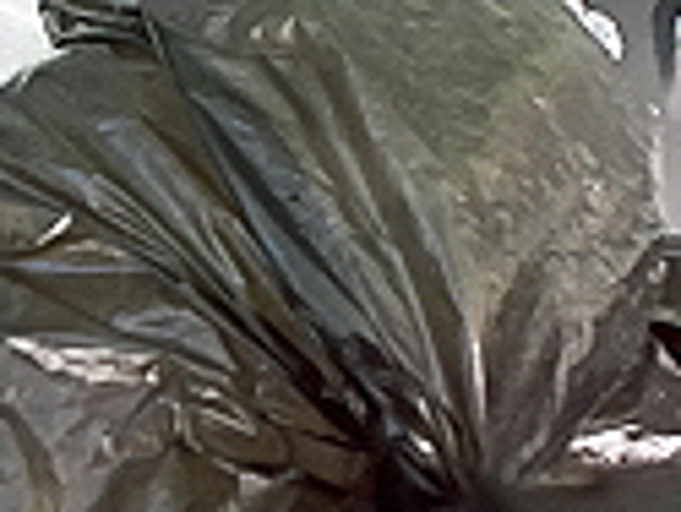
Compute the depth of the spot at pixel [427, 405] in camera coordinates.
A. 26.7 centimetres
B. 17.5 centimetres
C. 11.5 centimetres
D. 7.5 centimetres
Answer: C. 11.5 centimetres
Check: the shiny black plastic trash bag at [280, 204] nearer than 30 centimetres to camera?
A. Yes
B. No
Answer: A. Yes
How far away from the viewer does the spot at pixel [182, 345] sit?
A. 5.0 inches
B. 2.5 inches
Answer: A. 5.0 inches
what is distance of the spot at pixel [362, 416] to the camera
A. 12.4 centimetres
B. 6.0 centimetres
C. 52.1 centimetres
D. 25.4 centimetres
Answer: A. 12.4 centimetres
